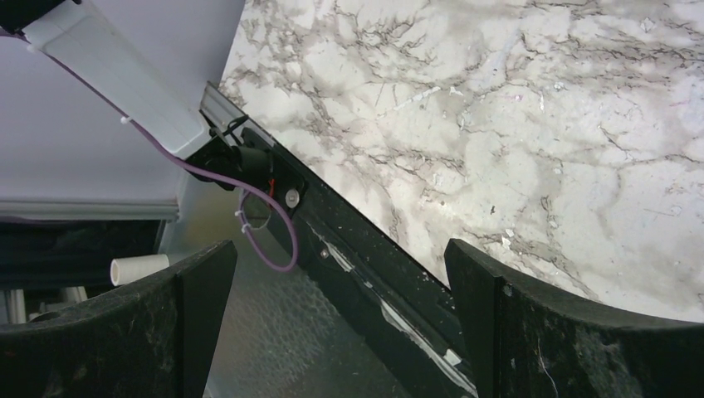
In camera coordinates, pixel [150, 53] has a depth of 25.5 in.
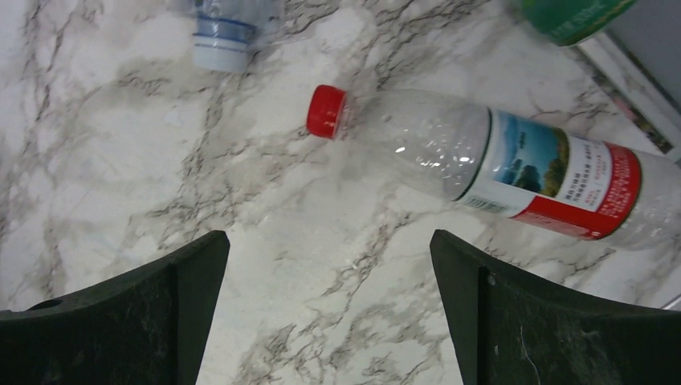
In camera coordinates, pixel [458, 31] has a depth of 9.0 in.
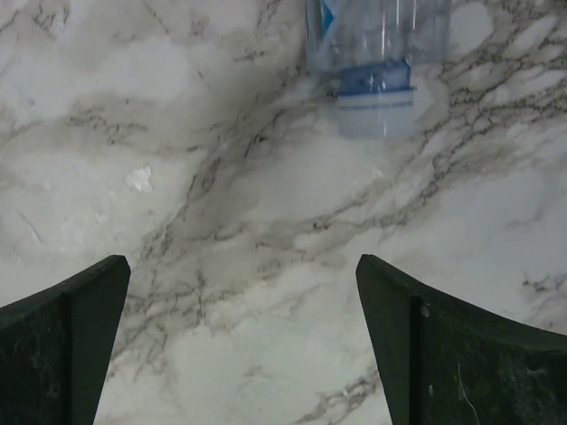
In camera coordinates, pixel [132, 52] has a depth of 7.3 in.
